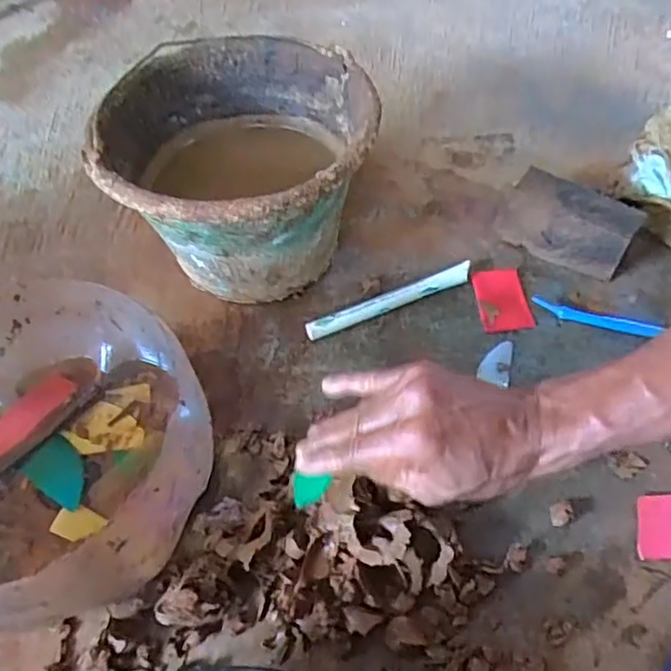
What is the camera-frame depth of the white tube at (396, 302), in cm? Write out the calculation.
Opposite edges: (306, 334), (469, 270)
True size across the line of sight ≈ 17.1 cm
Apparent size = √((469 - 306)² + (334 - 270)²) = 175 px
Focal length ≈ 640 px
Distance = focal length × true size / apparent size = 640 × 17.1 / 175 = 62.5 cm
